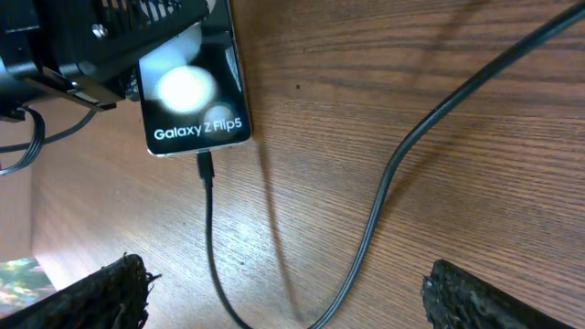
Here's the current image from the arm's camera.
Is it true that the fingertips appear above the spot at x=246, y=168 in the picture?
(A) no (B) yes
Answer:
(A) no
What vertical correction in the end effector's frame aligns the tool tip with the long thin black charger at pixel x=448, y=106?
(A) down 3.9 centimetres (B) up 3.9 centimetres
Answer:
(B) up 3.9 centimetres
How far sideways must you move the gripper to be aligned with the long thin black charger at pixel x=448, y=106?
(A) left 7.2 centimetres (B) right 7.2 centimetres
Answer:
(B) right 7.2 centimetres
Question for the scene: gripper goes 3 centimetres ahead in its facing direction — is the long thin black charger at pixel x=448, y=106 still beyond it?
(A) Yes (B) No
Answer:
(A) Yes
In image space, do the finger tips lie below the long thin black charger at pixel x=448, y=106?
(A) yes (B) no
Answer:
(A) yes
